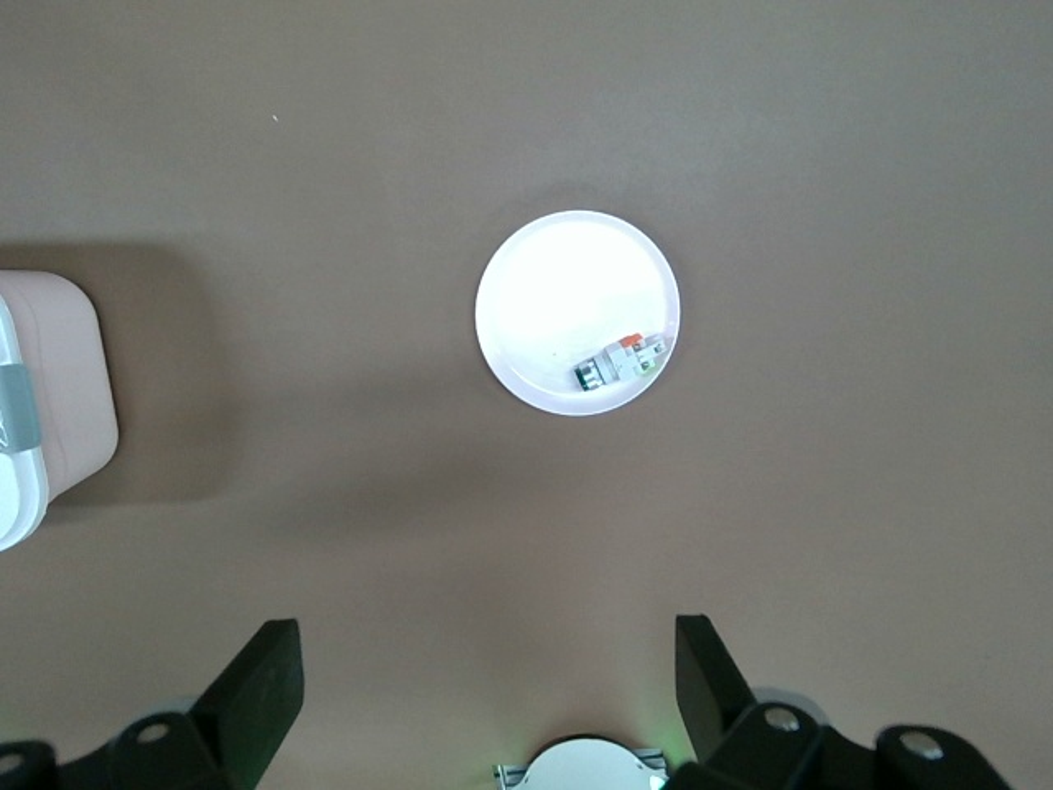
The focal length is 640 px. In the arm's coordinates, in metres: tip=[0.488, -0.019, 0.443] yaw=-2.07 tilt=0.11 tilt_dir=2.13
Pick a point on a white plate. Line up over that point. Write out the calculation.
White plate: pixel (543, 313)
Going straight down, the gripper lands at: (539, 360)
Offset right in the image ≈ 0.004 m
Offset up in the image ≈ 0.043 m
Image right, in the arm's axes = (cos(yaw), sin(yaw)) = (cos(-2.07), sin(-2.07)) = (-0.479, -0.878)
Image up, in the arm's axes = (-sin(yaw), cos(yaw)) = (0.878, -0.479)
Move = offset right × image right + offset up × image up = 0.004 × (-0.479, -0.878) + 0.043 × (0.878, -0.479) = (0.036, -0.024) m
Goal = tip + move = (0.488, -0.019) + (0.036, -0.024) = (0.524, -0.043) m
Distance to move = √(0.036² + (-0.024)²) = 0.043 m
Lined up already (within 0.02 m)? 0.043 ≥ 0.02, so no
